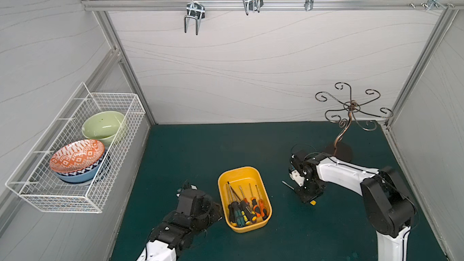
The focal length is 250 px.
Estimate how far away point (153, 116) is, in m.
1.217
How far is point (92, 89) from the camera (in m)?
0.781
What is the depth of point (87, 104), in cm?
75.7
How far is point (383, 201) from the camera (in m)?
0.535
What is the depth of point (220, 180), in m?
0.960
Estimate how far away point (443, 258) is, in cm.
84.8
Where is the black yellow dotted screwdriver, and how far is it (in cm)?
(248, 211), 89.0 cm
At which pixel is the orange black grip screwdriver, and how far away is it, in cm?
(263, 212), 90.6 cm
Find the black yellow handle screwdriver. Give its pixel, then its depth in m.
(232, 205), 0.920 m
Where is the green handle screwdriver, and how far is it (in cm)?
(236, 208), 90.9 cm
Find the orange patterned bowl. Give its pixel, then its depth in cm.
(78, 156), 65.1 cm
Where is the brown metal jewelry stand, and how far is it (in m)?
(340, 117), 0.789 m
